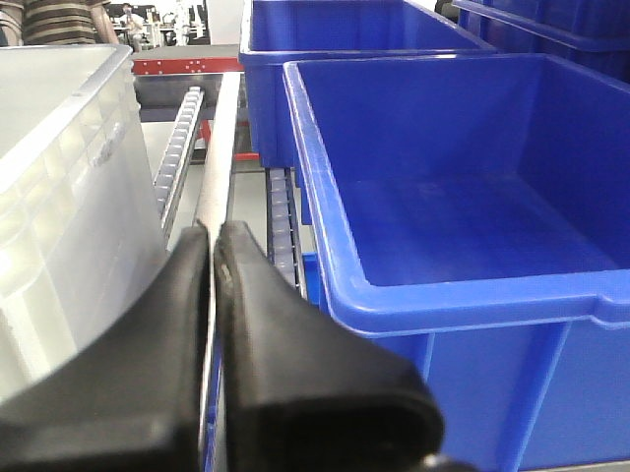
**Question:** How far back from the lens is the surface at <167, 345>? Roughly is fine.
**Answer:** Somewhere near 3 inches.

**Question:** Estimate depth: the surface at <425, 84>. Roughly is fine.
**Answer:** Its depth is about 24 inches.

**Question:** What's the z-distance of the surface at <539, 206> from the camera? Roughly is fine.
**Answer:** The depth is 23 inches.

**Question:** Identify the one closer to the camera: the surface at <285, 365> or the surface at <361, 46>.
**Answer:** The surface at <285, 365> is closer to the camera.

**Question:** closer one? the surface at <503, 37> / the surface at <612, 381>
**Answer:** Looks like the surface at <612, 381>.

